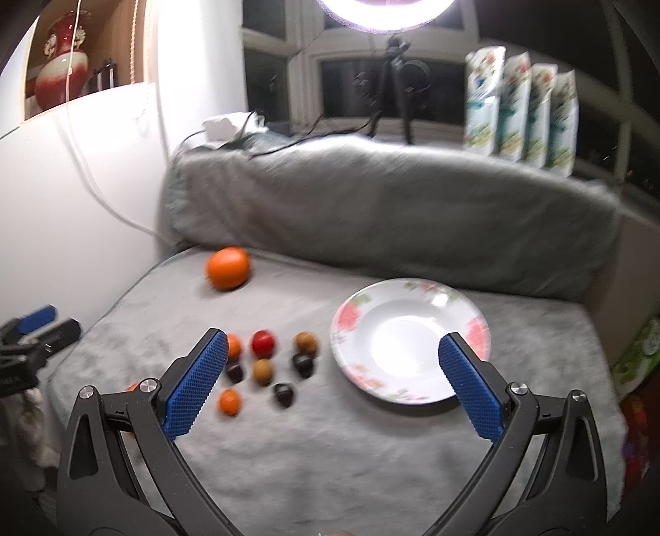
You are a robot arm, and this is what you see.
> Answer this for the image: the spot at (194, 125) closer to the camera than the spot at (323, 254)?
no
> Which is at less depth: the spot at (250, 190) or the spot at (159, 242)?
the spot at (250, 190)
> Depth to the spot at (200, 263), please.
453 mm
> Report the point-to-point distance between the spot at (250, 190) and the spot at (130, 220).
269 mm
> Where along the depth axis is the spot at (130, 220), counting from the camera?
383 mm
> The spot at (194, 125) is how far from the spot at (126, 245)?
315 mm
> Distance from camera to the spot at (126, 245): does it exceed 290 mm?
yes
